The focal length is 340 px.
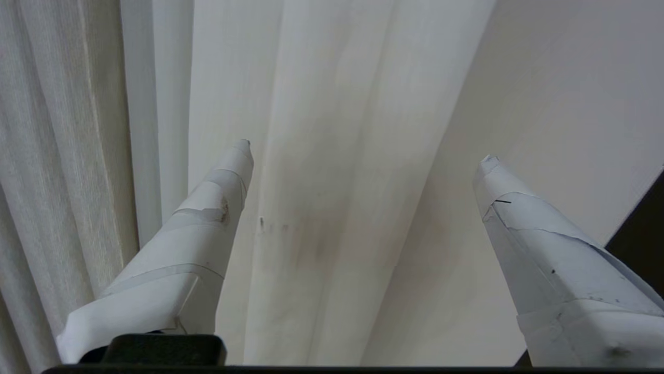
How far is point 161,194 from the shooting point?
0.986 feet

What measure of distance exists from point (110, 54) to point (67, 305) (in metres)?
0.329

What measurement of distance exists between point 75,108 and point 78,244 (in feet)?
0.529

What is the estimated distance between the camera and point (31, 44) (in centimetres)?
25.6

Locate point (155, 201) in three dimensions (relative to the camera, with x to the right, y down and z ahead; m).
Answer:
(-0.161, 0.007, 0.307)

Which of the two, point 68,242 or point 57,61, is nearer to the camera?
point 57,61

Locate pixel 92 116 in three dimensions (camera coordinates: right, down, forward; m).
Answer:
(-0.194, -0.064, 0.270)

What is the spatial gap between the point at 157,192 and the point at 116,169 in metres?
0.040

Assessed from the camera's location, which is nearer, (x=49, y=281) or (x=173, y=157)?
(x=173, y=157)

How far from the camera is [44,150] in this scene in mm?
304

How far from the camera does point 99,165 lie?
0.964 ft

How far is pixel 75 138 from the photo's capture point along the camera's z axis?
285 mm

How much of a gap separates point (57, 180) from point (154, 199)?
10.2 cm

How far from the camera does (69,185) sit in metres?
0.315

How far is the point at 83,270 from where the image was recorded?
0.372 m

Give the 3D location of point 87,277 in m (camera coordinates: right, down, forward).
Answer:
(-0.275, 0.093, 0.377)

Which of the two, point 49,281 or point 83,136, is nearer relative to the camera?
point 83,136

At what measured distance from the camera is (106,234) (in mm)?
334

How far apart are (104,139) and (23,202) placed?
6.22 inches

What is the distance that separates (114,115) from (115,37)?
0.061m

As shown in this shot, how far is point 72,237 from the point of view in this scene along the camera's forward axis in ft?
1.154
